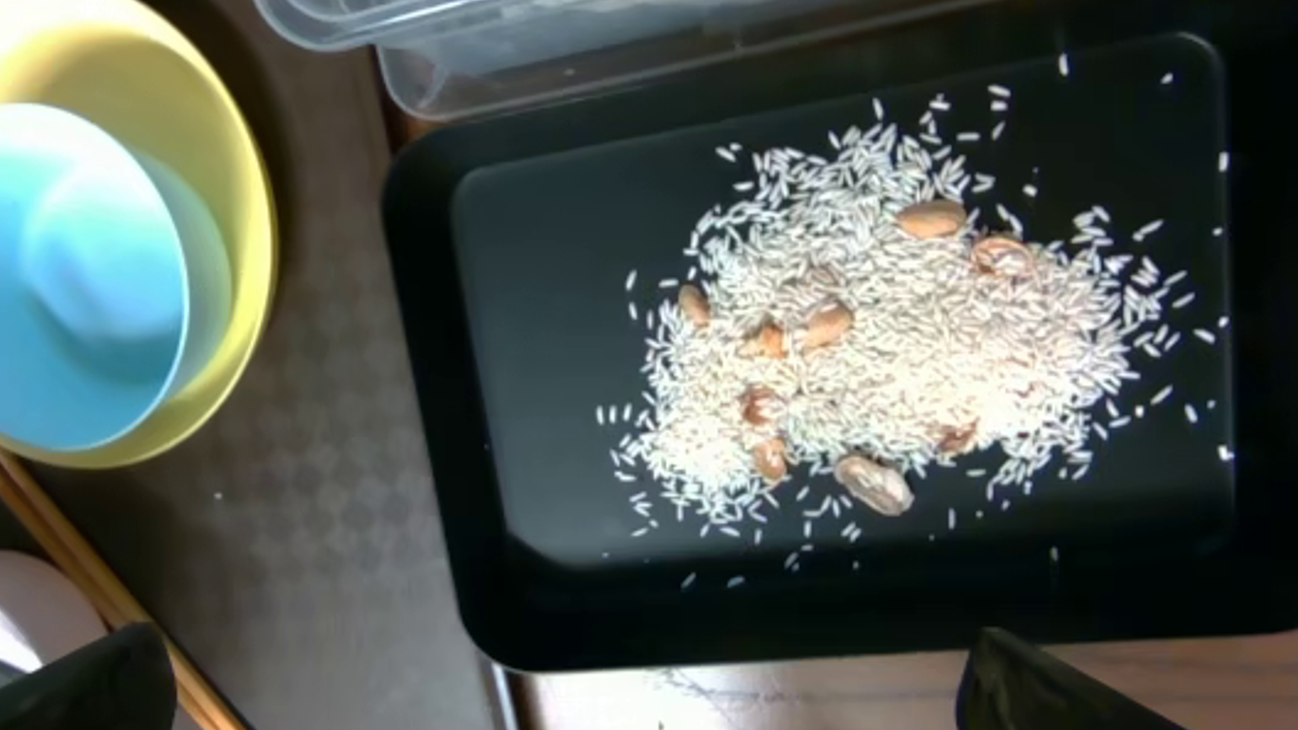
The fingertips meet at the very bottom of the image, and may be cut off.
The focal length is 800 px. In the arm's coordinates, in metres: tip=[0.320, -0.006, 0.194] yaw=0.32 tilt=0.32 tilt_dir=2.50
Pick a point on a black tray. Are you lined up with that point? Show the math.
Black tray: at (517, 239)
Where the gripper would land: (661, 411)
Gap right in the image ≈ -0.054 m
Gap up in the image ≈ 0.061 m
Image right, in the arm's axes = (cos(yaw), sin(yaw)) = (cos(0.32), sin(0.32)) = (0.949, 0.315)
Image up, in the arm's axes = (-sin(yaw), cos(yaw)) = (-0.315, 0.949)
Move = gap right * image right + gap up * image up = -0.054 * (0.949, 0.315) + 0.061 * (-0.315, 0.949) = (-0.070, 0.041) m
Goal = tip + move = (0.320, -0.006) + (-0.070, 0.041) = (0.250, 0.035) m
Distance to move = sqrt((-0.070)^2 + 0.041^2) = 0.081 m
Lined up (within 0.02 m)? 0.081 >= 0.02, so no
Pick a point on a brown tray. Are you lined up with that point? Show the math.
Brown tray: at (264, 532)
Where the gripper would land: (661, 411)
Gap right in the image ≈ -0.163 m
Gap up in the image ≈ -0.059 m
Image right, in the arm's axes = (cos(yaw), sin(yaw)) = (cos(0.32), sin(0.32)) = (0.949, 0.315)
Image up, in the arm's axes = (-sin(yaw), cos(yaw)) = (-0.315, 0.949)
Move = gap right * image right + gap up * image up = -0.163 * (0.949, 0.315) + (-0.059) * (-0.315, 0.949) = (-0.136, -0.107) m
Goal = tip + move = (0.320, -0.006) + (-0.136, -0.107) = (0.184, -0.113) m
Distance to move = sqrt((-0.136)^2 + (-0.107)^2) = 0.173 m
Lined up (within 0.02 m)? 0.173 >= 0.02, so no
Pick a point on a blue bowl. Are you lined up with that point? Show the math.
Blue bowl: at (62, 264)
Where the gripper would land: (661, 411)
Gap right in the image ≈ -0.242 m
Gap up in the image ≈ 0.051 m
Image right, in the arm's axes = (cos(yaw), sin(yaw)) = (cos(0.32), sin(0.32)) = (0.949, 0.315)
Image up, in the arm's axes = (-sin(yaw), cos(yaw)) = (-0.315, 0.949)
Move = gap right * image right + gap up * image up = -0.242 * (0.949, 0.315) + 0.051 * (-0.315, 0.949) = (-0.246, -0.028) m
Goal = tip + move = (0.320, -0.006) + (-0.246, -0.028) = (0.074, -0.034) m
Distance to move = sqrt((-0.246)^2 + (-0.028)^2) = 0.248 m
Lined up (within 0.02 m)? 0.248 >= 0.02, so no
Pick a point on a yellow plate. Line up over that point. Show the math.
Yellow plate: at (40, 38)
Where the gripper would land: (661, 411)
Gap right in the image ≈ -0.239 m
Gap up in the image ≈ 0.136 m
Image right, in the arm's axes = (cos(yaw), sin(yaw)) = (cos(0.32), sin(0.32)) = (0.949, 0.315)
Image up, in the arm's axes = (-sin(yaw), cos(yaw)) = (-0.315, 0.949)
Move = gap right * image right + gap up * image up = -0.239 * (0.949, 0.315) + 0.136 * (-0.315, 0.949) = (-0.270, 0.054) m
Goal = tip + move = (0.320, -0.006) + (-0.270, 0.054) = (0.050, 0.048) m
Distance to move = sqrt((-0.270)^2 + 0.054^2) = 0.275 m
Lined up already (within 0.02 m)? 0.275 >= 0.02, so no
